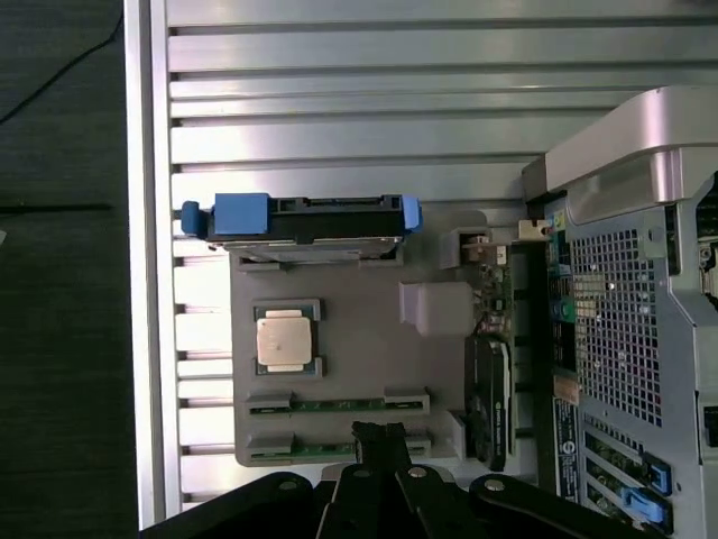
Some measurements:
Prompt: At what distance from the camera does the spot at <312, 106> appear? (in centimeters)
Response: ~38.2 cm

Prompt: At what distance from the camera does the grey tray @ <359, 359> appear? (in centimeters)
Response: ~36.6 cm

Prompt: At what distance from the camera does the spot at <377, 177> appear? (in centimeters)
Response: ~38.2 cm

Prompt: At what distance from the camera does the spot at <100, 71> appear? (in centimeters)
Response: ~122.2 cm

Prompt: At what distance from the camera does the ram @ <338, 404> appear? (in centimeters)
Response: ~35.6 cm

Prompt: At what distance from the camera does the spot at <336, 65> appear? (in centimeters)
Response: ~38.3 cm

